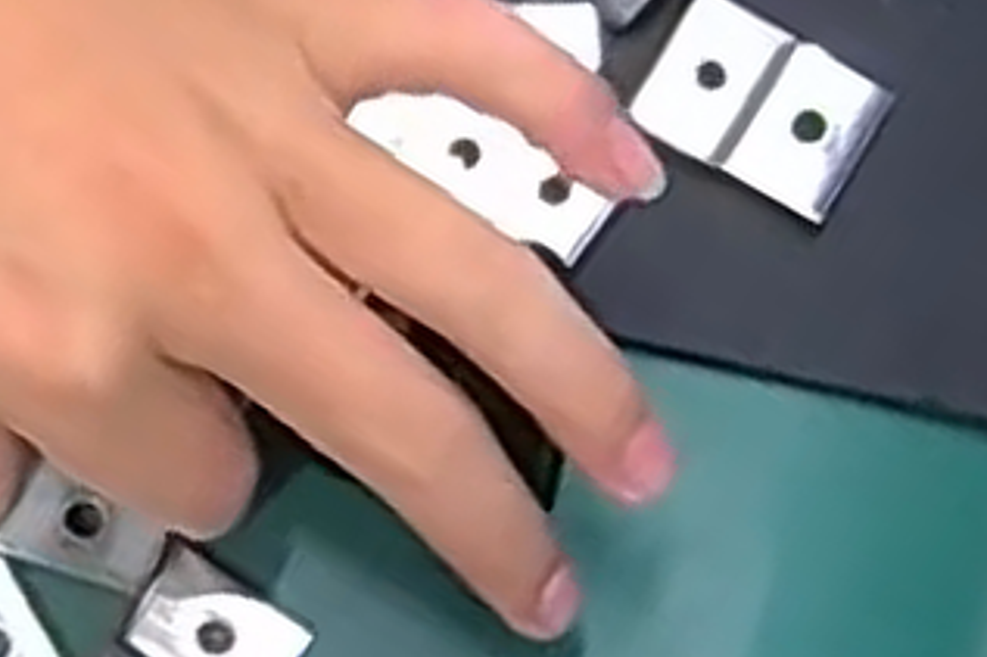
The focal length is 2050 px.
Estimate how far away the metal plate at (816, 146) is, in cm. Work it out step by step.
Edge pixels: (849, 65), (768, 200)
Physical size ≈ 2.8 cm
Apparent size = √((849 - 768)² + (200 - 65)²) = 157 px
Distance from the camera = focal length · physical size / apparent size = 2050 · 2.8 / 157 = 36.6 cm
